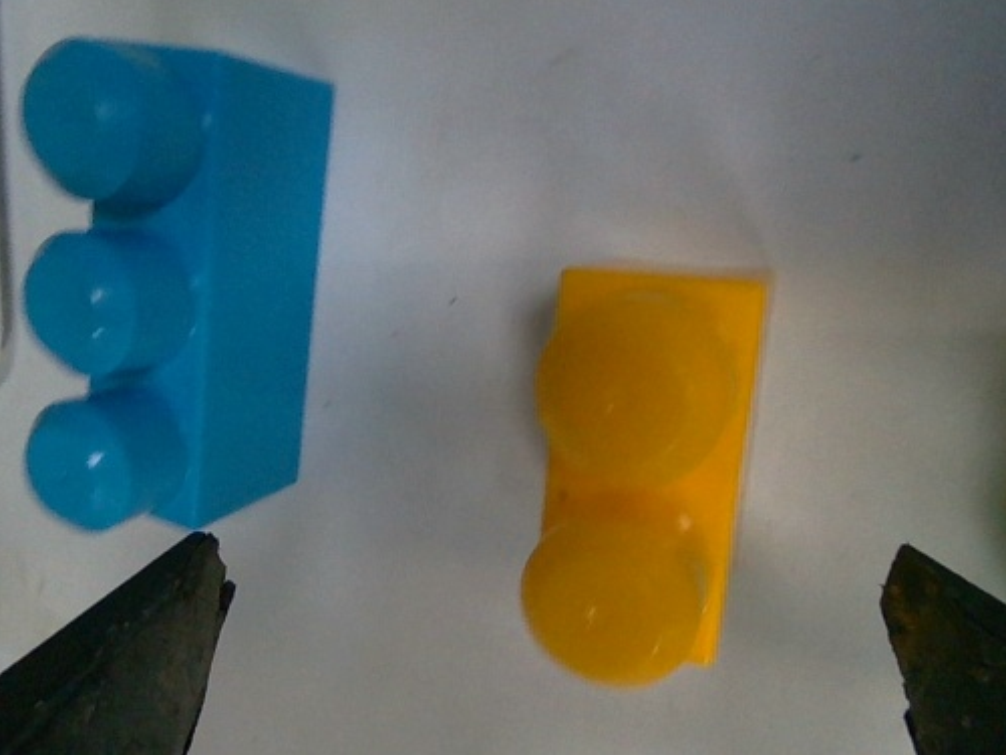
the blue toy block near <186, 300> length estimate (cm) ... 9.2
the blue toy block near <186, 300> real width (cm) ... 5.9
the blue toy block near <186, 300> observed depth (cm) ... 15.3
